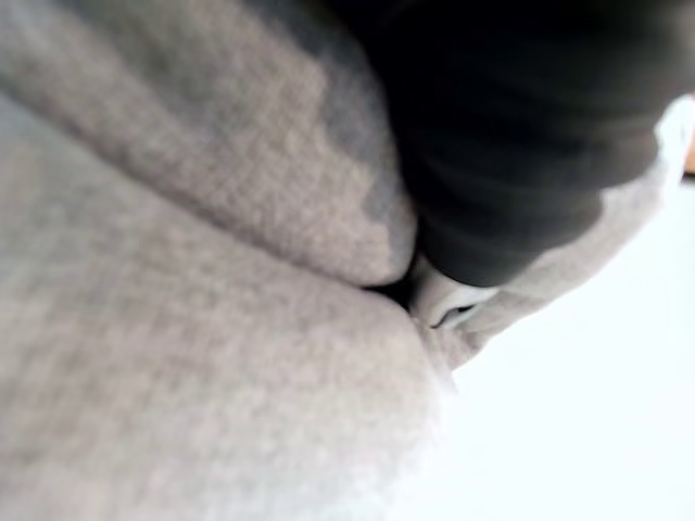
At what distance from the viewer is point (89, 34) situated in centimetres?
4.2

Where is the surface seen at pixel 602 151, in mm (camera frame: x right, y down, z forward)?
(38, -18, 52)

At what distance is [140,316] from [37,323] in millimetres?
15

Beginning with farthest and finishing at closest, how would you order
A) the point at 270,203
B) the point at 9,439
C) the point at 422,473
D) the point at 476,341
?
the point at 476,341, the point at 422,473, the point at 270,203, the point at 9,439

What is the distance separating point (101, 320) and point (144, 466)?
30 mm

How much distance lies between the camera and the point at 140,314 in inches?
2.58

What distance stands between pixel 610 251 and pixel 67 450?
0.117 m

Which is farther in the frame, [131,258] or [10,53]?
[131,258]

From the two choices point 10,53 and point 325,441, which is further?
point 325,441

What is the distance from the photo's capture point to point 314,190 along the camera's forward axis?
0.061m

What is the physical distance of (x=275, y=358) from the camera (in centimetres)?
6.1

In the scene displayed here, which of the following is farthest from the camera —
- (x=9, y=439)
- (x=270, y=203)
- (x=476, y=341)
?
(x=476, y=341)

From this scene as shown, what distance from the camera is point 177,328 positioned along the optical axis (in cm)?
6.9

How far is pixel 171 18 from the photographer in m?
0.043

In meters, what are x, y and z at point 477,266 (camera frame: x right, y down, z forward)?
(0.025, 0.000, 0.069)

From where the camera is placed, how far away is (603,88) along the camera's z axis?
0.147 ft

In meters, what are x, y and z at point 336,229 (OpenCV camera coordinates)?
(-0.004, -0.008, 0.065)

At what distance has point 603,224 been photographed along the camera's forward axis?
82mm

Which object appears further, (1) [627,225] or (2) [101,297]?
(1) [627,225]

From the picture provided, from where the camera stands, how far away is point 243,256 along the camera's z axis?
0.060 metres

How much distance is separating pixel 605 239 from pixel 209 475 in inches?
4.00

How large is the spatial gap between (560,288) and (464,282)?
0.040 metres
